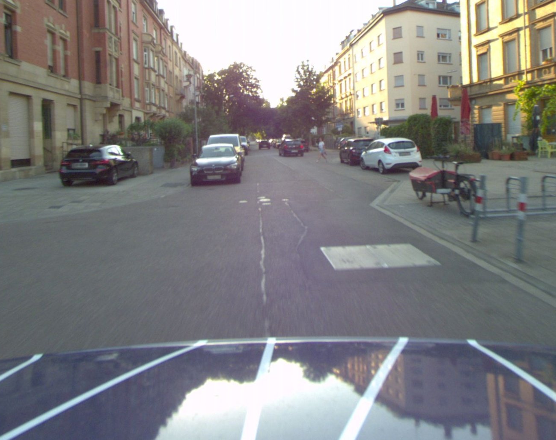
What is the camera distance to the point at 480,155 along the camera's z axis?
18.1 metres

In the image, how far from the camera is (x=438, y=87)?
4515 cm

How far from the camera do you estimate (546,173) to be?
44.9 feet

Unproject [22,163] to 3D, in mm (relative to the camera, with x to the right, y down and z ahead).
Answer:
(-11657, -2593, 17431)

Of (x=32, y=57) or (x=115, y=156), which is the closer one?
(x=115, y=156)

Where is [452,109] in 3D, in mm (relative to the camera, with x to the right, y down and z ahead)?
(21593, -13612, 46684)

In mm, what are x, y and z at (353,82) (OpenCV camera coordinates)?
(12145, -22060, 59631)

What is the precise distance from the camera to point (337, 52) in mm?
70171

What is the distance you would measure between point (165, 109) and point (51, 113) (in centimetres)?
2373

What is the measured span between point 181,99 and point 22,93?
3962 centimetres

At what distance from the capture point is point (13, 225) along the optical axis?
8.94 m

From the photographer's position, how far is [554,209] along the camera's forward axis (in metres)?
8.14

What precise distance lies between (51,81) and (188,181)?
10163mm

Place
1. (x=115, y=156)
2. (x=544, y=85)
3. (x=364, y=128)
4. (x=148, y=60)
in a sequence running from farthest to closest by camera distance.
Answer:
(x=364, y=128) > (x=148, y=60) > (x=544, y=85) > (x=115, y=156)

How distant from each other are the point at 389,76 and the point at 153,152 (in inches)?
1417

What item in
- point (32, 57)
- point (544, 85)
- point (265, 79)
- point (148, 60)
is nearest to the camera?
point (32, 57)

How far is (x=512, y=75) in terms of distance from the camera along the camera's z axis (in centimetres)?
2385

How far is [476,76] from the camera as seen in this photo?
27555mm

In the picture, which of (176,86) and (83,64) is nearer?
(83,64)

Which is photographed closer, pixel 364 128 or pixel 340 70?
pixel 364 128

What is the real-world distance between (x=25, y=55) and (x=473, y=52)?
94.8 feet

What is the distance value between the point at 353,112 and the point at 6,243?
59.6 metres

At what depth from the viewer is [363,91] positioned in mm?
55276
